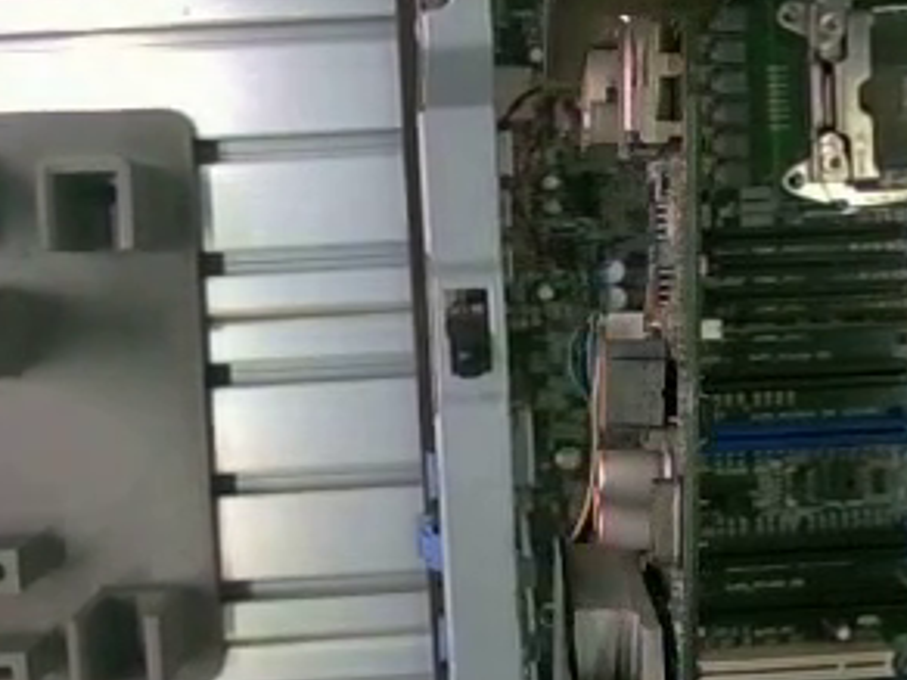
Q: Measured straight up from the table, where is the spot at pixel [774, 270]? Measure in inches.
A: 0.6 inches
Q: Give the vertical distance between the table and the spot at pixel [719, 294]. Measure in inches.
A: 0.7 inches
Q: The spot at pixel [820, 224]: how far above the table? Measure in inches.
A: 0.6 inches
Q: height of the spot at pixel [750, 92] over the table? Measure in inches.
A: 0.6 inches
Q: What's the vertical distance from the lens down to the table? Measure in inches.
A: 17.3 inches
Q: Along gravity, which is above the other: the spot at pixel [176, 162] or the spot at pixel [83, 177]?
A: The spot at pixel [83, 177]
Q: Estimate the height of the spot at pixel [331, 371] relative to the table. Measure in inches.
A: 0.0 inches
